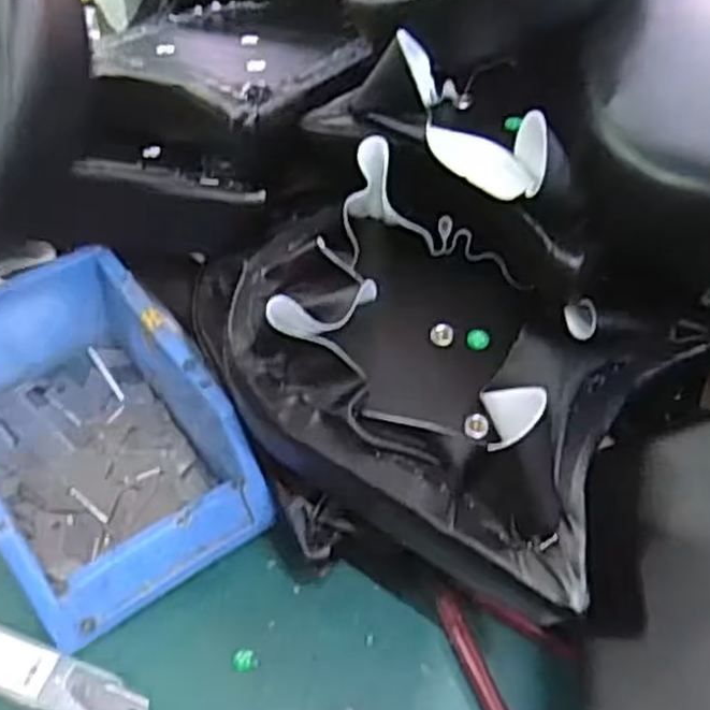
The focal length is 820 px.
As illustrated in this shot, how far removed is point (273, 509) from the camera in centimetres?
41.9

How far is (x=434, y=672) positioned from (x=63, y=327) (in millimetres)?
281

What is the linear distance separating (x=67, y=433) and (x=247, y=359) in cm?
14.6

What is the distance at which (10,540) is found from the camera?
1.188 feet

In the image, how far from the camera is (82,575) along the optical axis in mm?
379

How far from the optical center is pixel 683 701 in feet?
1.097

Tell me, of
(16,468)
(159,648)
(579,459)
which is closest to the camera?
(579,459)

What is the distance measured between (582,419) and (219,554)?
18.8 centimetres

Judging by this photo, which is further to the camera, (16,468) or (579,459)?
(16,468)

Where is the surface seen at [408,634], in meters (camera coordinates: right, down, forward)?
(0.027, 0.140, 0.415)

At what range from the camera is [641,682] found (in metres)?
0.341

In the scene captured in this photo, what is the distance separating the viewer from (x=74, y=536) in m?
0.430

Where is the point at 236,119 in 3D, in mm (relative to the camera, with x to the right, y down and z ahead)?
(-59, -118, 408)

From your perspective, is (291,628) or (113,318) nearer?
(291,628)

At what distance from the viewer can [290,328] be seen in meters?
0.356

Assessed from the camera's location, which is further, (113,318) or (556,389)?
(113,318)

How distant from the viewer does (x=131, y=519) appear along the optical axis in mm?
436

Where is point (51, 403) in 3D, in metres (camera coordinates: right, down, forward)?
(-0.176, 0.028, 0.481)

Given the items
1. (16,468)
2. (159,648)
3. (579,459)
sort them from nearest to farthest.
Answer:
1. (579,459)
2. (159,648)
3. (16,468)

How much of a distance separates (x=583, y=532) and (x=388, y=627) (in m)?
0.128

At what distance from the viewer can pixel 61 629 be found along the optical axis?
0.374 metres

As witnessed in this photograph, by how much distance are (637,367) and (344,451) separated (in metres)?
0.147

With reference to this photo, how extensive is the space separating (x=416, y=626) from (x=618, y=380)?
15.9 centimetres
